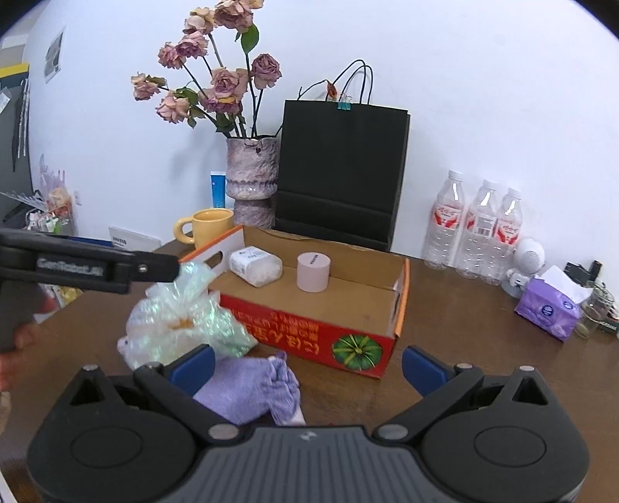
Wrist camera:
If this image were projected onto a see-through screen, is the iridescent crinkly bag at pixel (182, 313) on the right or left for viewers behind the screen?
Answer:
right
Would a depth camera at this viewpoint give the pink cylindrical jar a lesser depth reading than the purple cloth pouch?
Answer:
no
